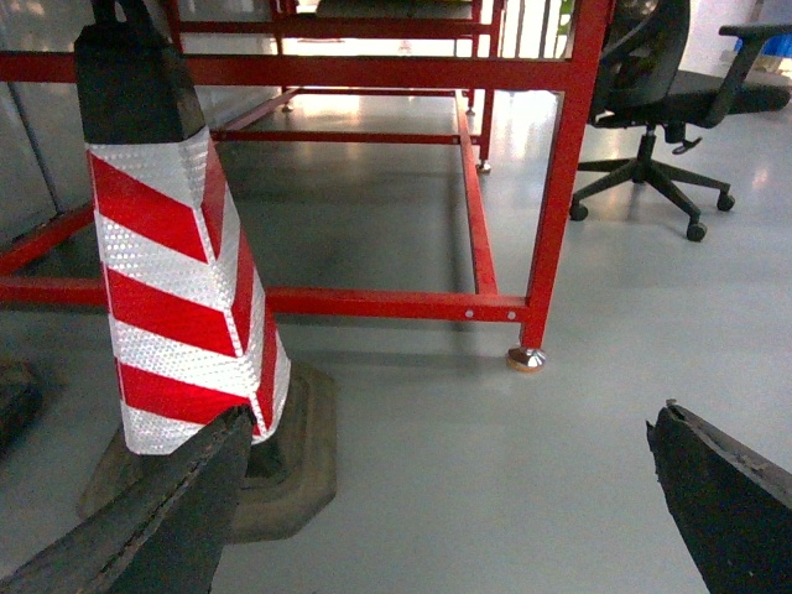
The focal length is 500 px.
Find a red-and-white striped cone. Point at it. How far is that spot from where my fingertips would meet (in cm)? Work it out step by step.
Where the fingertips would meet: pixel (446, 420), depth ≈ 10.1 cm
Red-and-white striped cone: pixel (196, 343), depth ≈ 63.4 cm
Forward = object depth - fingertip depth = 63.4 - 10.1 = 53.3 cm
Right of the fingertips ≈ -27.2 cm
Down from the fingertips ≈ 2.2 cm
Total distance = √(forward² + right² + down²) = √(53.3² + (-27.2)² + 2.2²) = 59.9 cm
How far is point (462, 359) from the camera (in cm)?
104.3
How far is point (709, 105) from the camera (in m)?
1.437
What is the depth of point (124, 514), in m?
0.072
